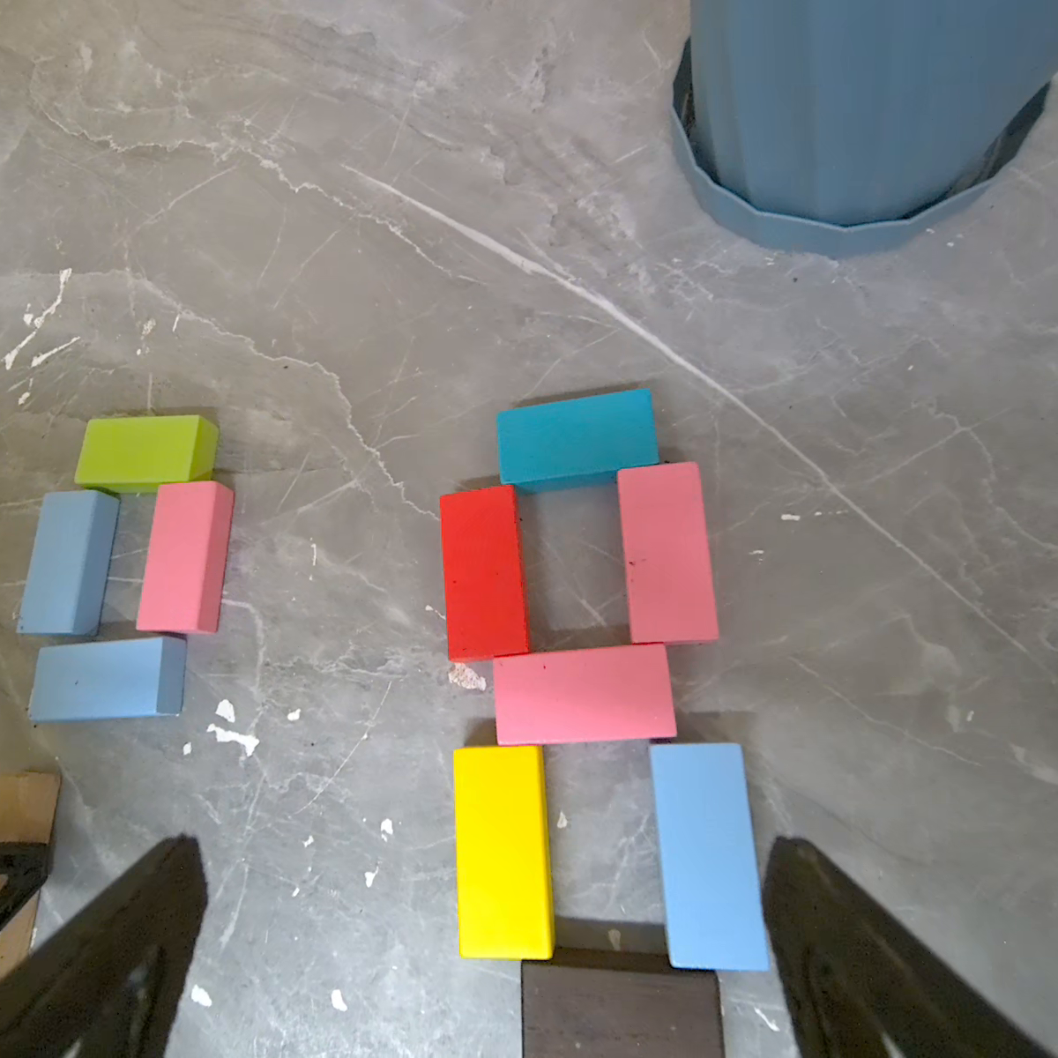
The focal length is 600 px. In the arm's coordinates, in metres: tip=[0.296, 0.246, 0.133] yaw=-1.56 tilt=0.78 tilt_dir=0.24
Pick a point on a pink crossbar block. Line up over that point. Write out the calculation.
Pink crossbar block: pixel (572, 696)
Spot straight below the gripper: (547, 797)
Error right in the picture ~ 0.009 m
Error up in the picture ~ 0.031 m
Picture right, in the arm's axes = (cos(yaw), sin(yaw)) = (cos(-1.56), sin(-1.56)) = (0.011, -1.000)
Picture up, in the arm's axes = (-sin(yaw), cos(yaw)) = (1.000, 0.011)
Move = error right * picture right + error up * picture up = 0.009 * (0.011, -1.000) + 0.031 * (1.000, 0.011) = (0.031, -0.009) m
Goal = tip + move = (0.296, 0.246) + (0.031, -0.009) = (0.327, 0.237) m
Distance to move = sqrt(0.031**2 + (-0.009)**2) = 0.032 m
Lined up before the move (within 0.02 m)? 0.032 >= 0.02, so no
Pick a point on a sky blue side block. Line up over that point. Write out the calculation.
Sky blue side block: pixel (708, 857)
Spot straight below the gripper: (547, 797)
Error right in the picture ~ 0.049 m
Error up in the picture ~ -0.015 m
Picture right, in the arm's axes = (cos(yaw), sin(yaw)) = (cos(-1.56), sin(-1.56)) = (0.011, -1.000)
Picture up, in the arm's axes = (-sin(yaw), cos(yaw)) = (1.000, 0.011)
Move = error right * picture right + error up * picture up = 0.049 * (0.011, -1.000) + (-0.015) * (1.000, 0.011) = (-0.014, -0.049) m
Goal = tip + move = (0.296, 0.246) + (-0.014, -0.049) = (0.282, 0.197) m
Distance to move = sqrt((-0.014)**2 + (-0.049)**2) = 0.051 m
Lined up before the move (within 0.02 m)? 0.051 >= 0.02, so no
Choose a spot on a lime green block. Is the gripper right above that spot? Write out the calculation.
Lime green block: pixel (144, 453)
Spot straight below the gripper: (547, 797)
Error right in the picture ~ -0.176 m
Error up in the picture ~ 0.129 m
Picture right, in the arm's axes = (cos(yaw), sin(yaw)) = (cos(-1.56), sin(-1.56)) = (0.011, -1.000)
Picture up, in the arm's axes = (-sin(yaw), cos(yaw)) = (1.000, 0.011)
Move = error right * picture right + error up * picture up = -0.176 * (0.011, -1.000) + 0.129 * (1.000, 0.011) = (0.127, 0.177) m
Goal = tip + move = (0.296, 0.246) + (0.127, 0.177) = (0.423, 0.423) m
Distance to move = sqrt(0.127**2 + 0.177**2) = 0.218 m
Lined up (within 0.02 m)? 0.218 >= 0.02, so no
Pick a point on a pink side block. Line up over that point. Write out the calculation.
Pink side block: pixel (660, 501)
Spot straight below the gripper: (547, 797)
Error right in the picture ~ 0.044 m
Error up in the picture ~ 0.094 m
Picture right, in the arm's axes = (cos(yaw), sin(yaw)) = (cos(-1.56), sin(-1.56)) = (0.011, -1.000)
Picture up, in the arm's axes = (-sin(yaw), cos(yaw)) = (1.000, 0.011)
Move = error right * picture right + error up * picture up = 0.044 * (0.011, -1.000) + 0.094 * (1.000, 0.011) = (0.094, -0.043) m
Goal = tip + move = (0.296, 0.246) + (0.094, -0.043) = (0.390, 0.203) m
Distance to move = sqrt(0.094**2 + (-0.043)**2) = 0.103 m
Lined up before the move (within 0.02 m)? 0.103 >= 0.02, so no
